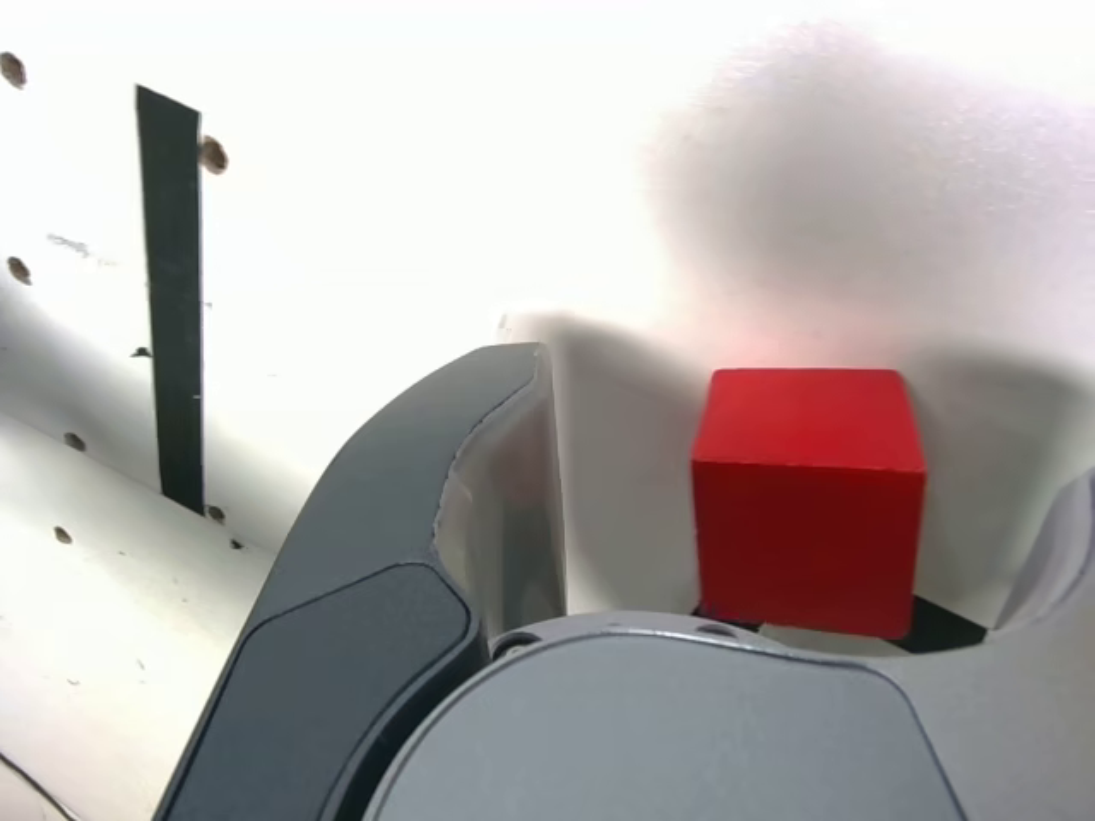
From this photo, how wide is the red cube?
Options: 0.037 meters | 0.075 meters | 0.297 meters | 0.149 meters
0.037 meters
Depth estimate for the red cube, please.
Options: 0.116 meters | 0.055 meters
0.116 meters
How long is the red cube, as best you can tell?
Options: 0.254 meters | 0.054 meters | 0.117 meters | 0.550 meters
0.054 meters
